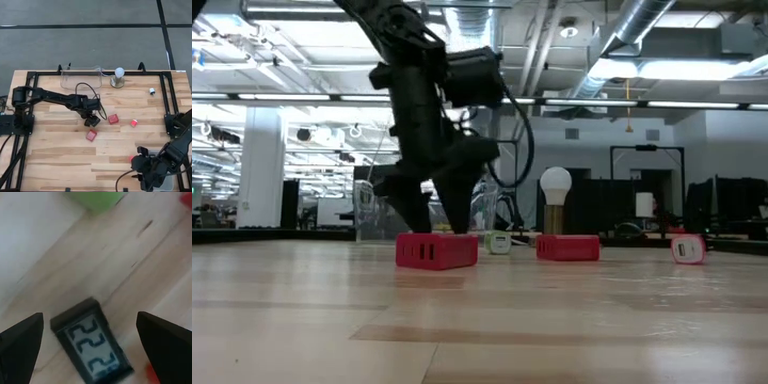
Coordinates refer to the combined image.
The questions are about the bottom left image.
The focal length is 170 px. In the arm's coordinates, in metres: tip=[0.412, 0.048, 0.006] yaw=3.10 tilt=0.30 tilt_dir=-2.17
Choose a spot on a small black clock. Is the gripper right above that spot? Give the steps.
Small black clock: pixel (92, 347)
Spot straight below the gripper: (90, 317)
Error right in the picture ≈ 0.002 m
Error up in the picture ≈ -0.021 m
Picture right, in the arm's axes = (cos(yaw), sin(yaw)) = (cos(3.10), sin(3.10)) = (-0.999, 0.042)
Picture up, in the arm's axes = (-sin(yaw), cos(yaw)) = (-0.042, -0.999)
Move = error right · picture right + error up · picture up = 0.002 · (-0.999, 0.042) + (-0.021) · (-0.042, -0.999) = (-0.001, 0.021) m
New position = tip + move = (0.412, 0.048) + (-0.001, 0.021) = (0.411, 0.069) m
Length of the move = √((-0.001)² + 0.021²) = 0.021 m
Lined up (within 0.02 m)? 0.021 ≥ 0.02, so no
